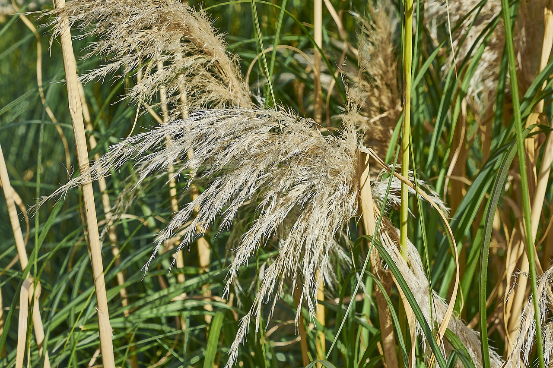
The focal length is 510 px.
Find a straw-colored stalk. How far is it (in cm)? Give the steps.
Position in the image: (109, 216)
Endpoints: (81, 84), (136, 364)
Span in the image = √((136 - 81)² + (364 - 84)²) = 285 px
Real span ≈ 45.2 cm
Depth = focal length × real span / span in the image = 510 × 45.2 / 285 = 80.9 cm
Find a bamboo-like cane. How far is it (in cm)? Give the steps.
Position in the image: (373, 261)
Endpoints: (360, 152), (392, 366)
Span in the image = √((392 - 360)² + (366 - 152)²) = 216 px
Real span ≈ 23.9 cm
Depth = focal length × real span / span in the image = 510 × 23.9 / 216 = 56.4 cm
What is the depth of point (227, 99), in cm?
58.7
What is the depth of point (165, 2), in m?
0.533
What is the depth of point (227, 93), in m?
0.586
